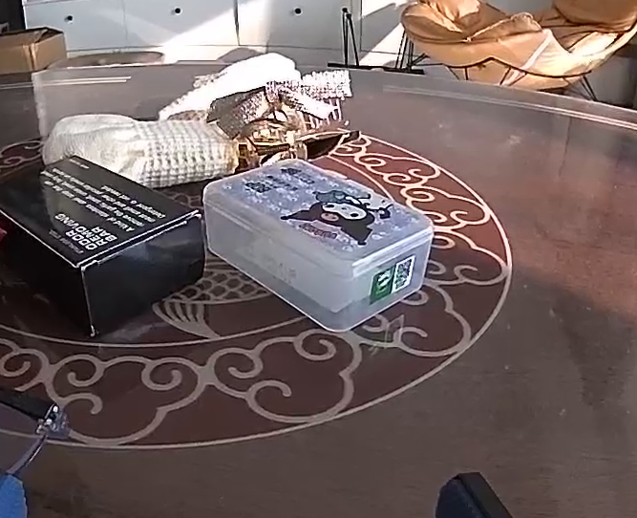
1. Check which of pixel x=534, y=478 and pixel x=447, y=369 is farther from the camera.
pixel x=447, y=369
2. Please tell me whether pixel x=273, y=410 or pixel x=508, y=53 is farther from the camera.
pixel x=508, y=53
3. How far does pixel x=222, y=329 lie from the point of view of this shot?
0.229 m
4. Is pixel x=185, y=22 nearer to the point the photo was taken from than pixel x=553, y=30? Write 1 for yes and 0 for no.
0
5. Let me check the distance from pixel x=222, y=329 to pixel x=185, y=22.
2.825 m
